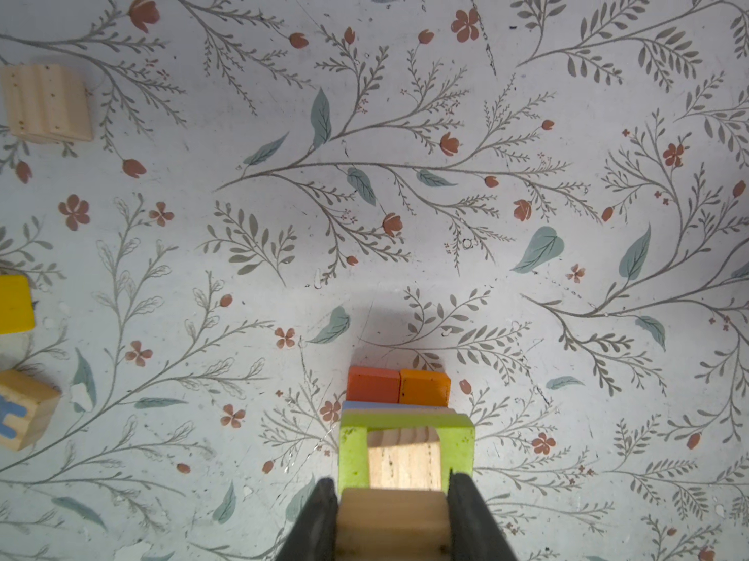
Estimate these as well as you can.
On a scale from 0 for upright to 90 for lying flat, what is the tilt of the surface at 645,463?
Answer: 90 deg
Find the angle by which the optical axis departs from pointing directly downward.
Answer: 3 deg
